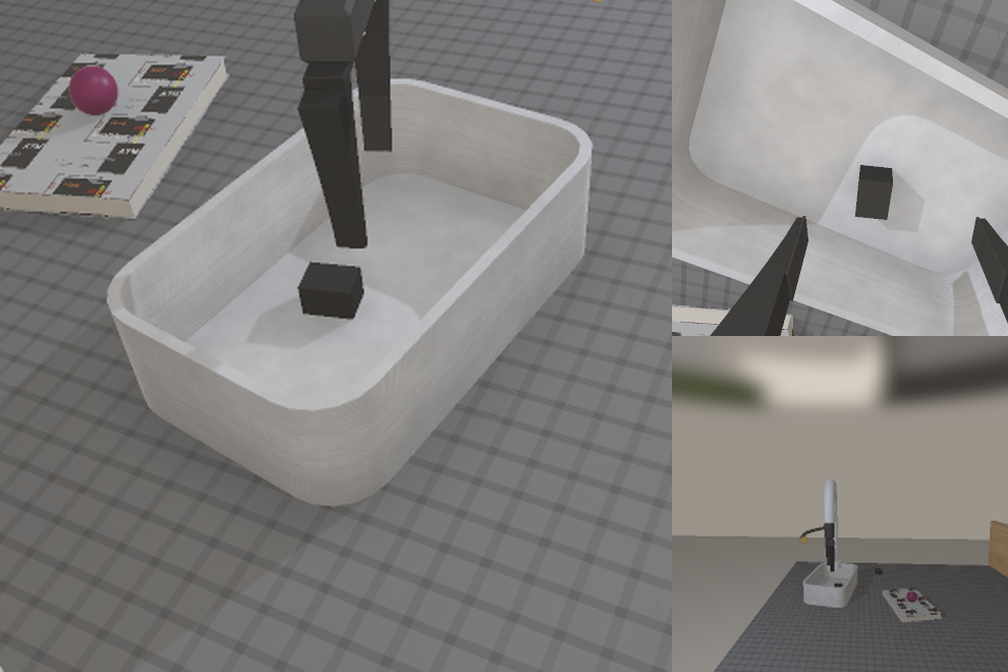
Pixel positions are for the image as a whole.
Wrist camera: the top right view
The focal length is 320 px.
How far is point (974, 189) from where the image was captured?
25.0 cm

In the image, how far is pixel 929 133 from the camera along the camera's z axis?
0.759 ft

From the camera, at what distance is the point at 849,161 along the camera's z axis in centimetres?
25.0

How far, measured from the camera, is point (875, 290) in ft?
0.824

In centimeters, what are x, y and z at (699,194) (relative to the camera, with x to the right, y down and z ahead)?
(-10.7, 2.1, 25.4)

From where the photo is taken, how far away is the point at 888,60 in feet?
0.686

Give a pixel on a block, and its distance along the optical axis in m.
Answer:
(874, 192), 0.235 m

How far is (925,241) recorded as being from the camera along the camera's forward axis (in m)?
0.282

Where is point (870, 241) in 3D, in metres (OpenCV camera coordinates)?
(0.028, 0.067, 0.289)

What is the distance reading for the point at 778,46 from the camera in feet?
0.699

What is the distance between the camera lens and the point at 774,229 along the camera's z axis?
10.17 inches

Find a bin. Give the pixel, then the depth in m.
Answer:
[798,133], 0.243 m
